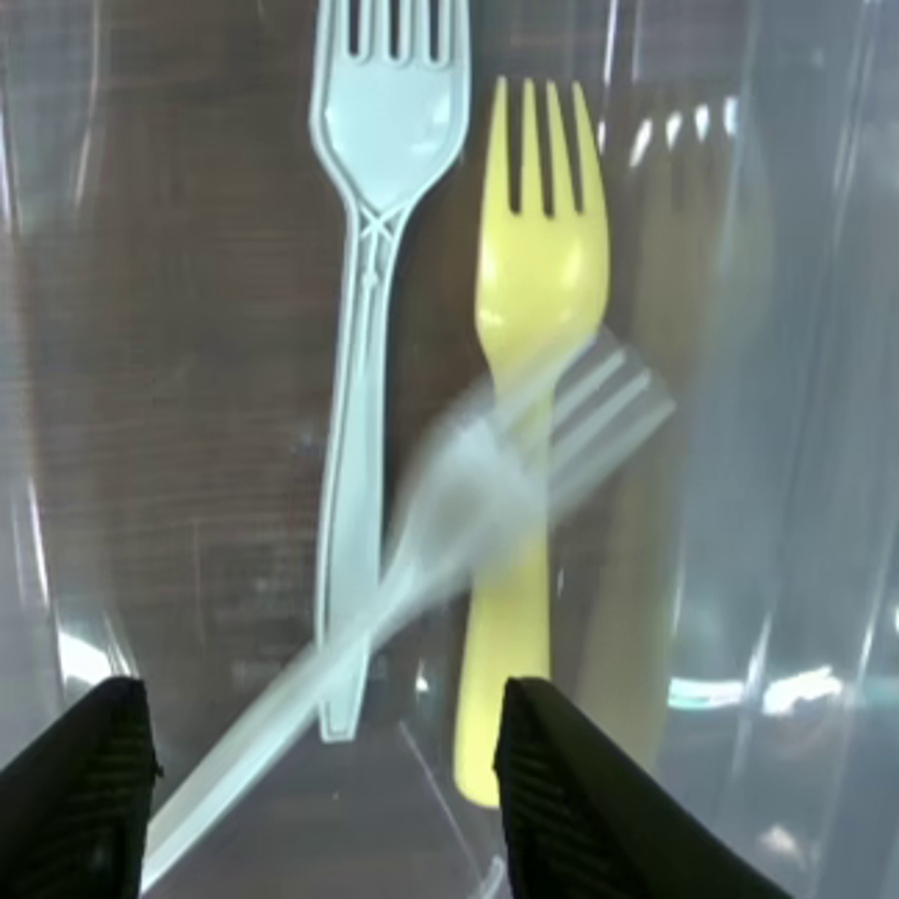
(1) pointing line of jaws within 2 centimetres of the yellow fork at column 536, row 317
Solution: No
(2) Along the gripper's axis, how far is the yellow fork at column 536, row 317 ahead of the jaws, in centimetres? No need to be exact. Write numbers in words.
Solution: Nine centimetres
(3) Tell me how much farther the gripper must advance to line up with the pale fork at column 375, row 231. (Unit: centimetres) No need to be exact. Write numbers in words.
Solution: Ten centimetres
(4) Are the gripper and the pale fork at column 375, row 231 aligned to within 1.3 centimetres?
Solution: No
